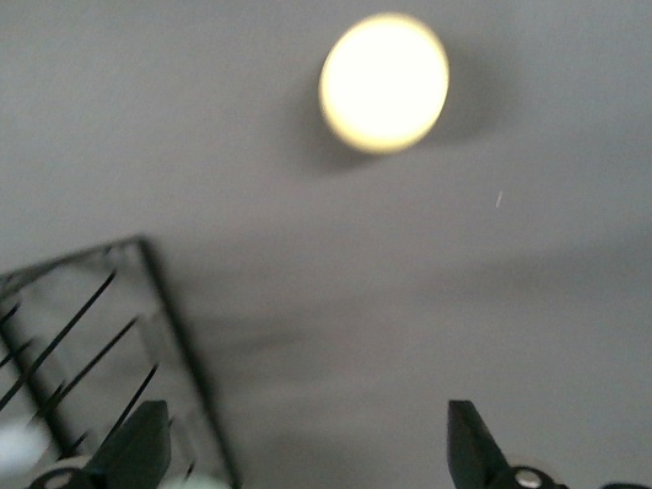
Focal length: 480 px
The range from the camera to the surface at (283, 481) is 0.39 m.
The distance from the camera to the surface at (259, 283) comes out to 0.34 m.
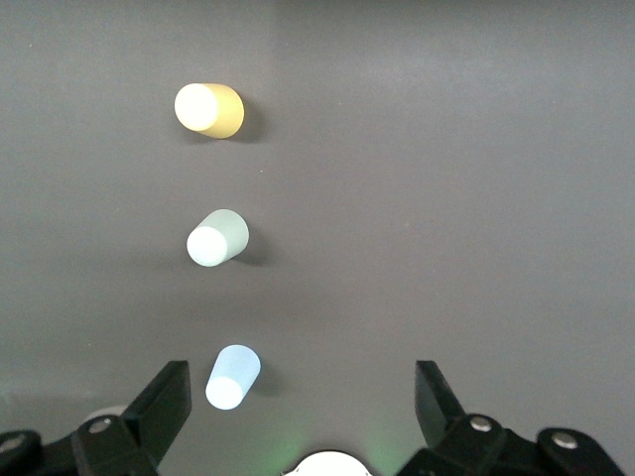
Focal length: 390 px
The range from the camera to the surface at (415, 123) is 0.54 m.
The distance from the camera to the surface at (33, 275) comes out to 0.64 m.
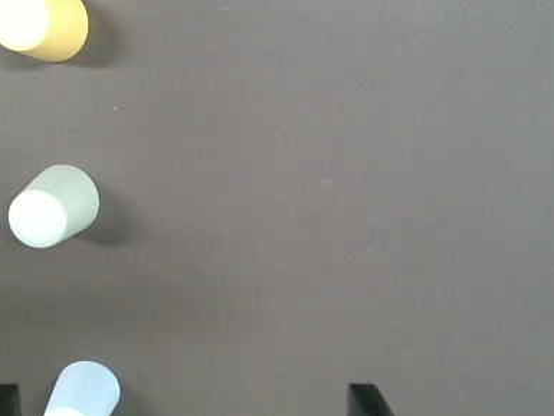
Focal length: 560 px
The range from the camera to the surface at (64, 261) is 0.60 m.
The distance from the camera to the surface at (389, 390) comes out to 0.66 m.
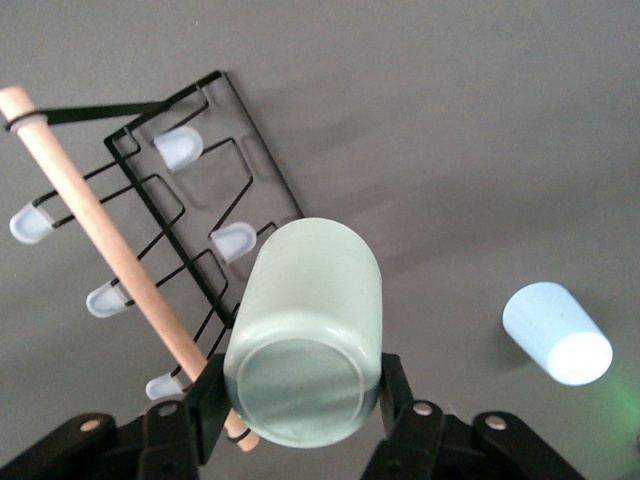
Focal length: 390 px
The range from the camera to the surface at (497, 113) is 0.35 m.
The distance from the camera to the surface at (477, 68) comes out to 0.34 m.
